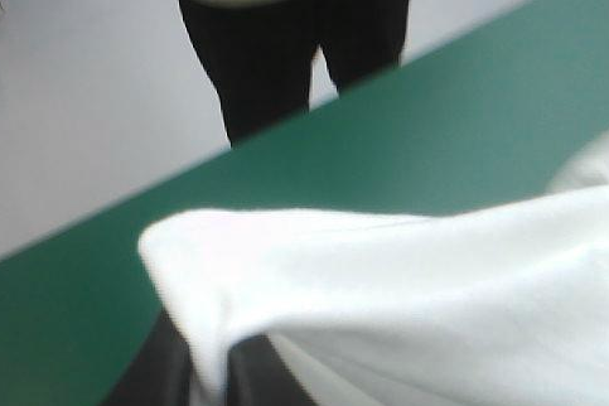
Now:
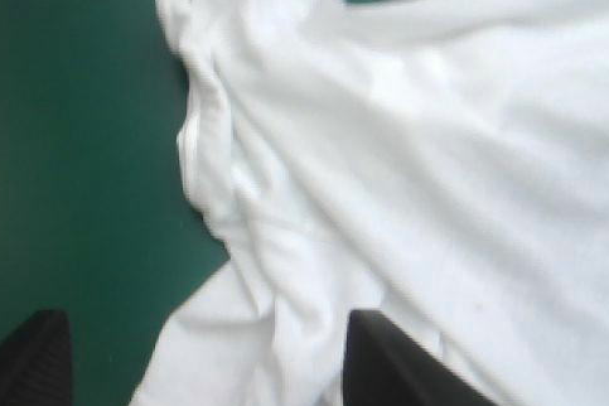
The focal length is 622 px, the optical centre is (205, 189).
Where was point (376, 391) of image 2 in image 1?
on the gripper
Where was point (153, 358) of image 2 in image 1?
out of view
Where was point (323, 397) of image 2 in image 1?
out of view
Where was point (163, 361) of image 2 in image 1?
out of view
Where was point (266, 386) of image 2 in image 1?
out of view
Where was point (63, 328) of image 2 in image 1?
on the gripper
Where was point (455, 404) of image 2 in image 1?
on the gripper
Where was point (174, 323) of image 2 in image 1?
out of view
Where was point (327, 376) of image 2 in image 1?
out of view
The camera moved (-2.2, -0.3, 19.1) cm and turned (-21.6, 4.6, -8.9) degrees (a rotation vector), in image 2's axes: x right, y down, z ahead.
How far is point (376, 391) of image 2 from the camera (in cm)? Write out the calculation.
Same point in image 1: it moves with the camera, so can't triangulate
Estimated depth: about 10.0 cm
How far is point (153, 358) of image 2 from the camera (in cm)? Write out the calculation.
Same point in image 1: out of view, so can't triangulate
Estimated depth: about 30.5 cm
